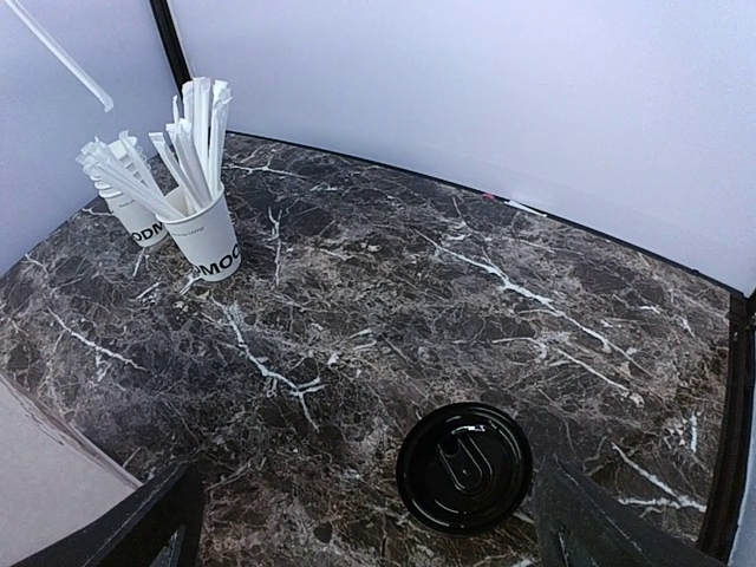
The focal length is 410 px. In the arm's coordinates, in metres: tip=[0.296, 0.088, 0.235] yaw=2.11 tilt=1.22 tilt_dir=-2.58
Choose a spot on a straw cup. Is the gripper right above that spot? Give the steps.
Straw cup: at (207, 232)
Spot straight below the gripper: (396, 562)
Error right in the image ~ -0.197 m
Error up in the image ~ 0.318 m
Image right, in the arm's axes = (cos(yaw), sin(yaw)) = (cos(2.11), sin(2.11)) = (-0.513, 0.858)
Image up, in the arm's axes = (-sin(yaw), cos(yaw)) = (-0.858, -0.513)
Move = error right * image right + error up * image up = -0.197 * (-0.513, 0.858) + 0.318 * (-0.858, -0.513) = (-0.172, -0.332) m
Target = tip + move = (0.296, 0.088) + (-0.172, -0.332) = (0.124, -0.244) m
Distance to move = sqrt((-0.172)**2 + (-0.332)**2) = 0.374 m
Lined up (within 0.02 m)? 0.374 >= 0.02, so no
